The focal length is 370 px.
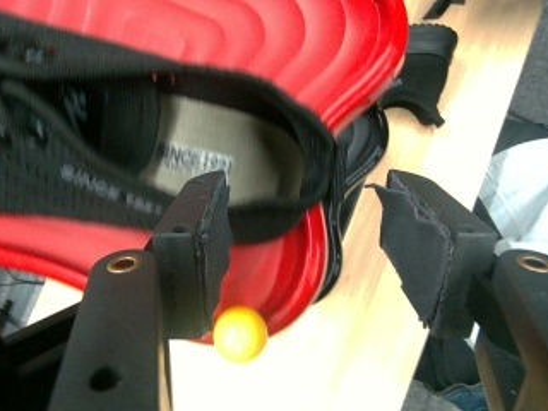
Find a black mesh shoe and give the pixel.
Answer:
(26, 129)

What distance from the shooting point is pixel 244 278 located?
0.233 m

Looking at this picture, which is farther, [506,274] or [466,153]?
[466,153]

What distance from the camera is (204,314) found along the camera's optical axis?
0.085 meters

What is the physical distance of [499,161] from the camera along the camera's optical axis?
0.570 meters

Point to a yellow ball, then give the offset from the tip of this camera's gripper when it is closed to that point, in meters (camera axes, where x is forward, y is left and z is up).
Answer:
(238, 334), offset (0.094, 0.031, -0.064)

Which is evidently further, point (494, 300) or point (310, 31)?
point (310, 31)

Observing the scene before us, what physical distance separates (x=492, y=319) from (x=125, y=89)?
0.184m

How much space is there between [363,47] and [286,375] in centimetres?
45.4

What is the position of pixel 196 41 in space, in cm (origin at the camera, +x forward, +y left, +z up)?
(23.2, 4.9, 10.2)

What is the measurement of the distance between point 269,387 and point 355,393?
12.2 cm

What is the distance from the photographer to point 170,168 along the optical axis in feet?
0.672

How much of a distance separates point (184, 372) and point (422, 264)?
0.567 meters

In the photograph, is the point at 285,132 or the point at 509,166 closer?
the point at 285,132

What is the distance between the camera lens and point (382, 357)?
507 millimetres

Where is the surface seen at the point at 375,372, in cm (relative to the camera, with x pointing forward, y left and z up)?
(50.6, -14.0, -22.9)

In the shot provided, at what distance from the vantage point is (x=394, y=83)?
512 millimetres

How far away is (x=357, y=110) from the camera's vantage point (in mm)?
251

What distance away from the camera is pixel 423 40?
49.2 centimetres
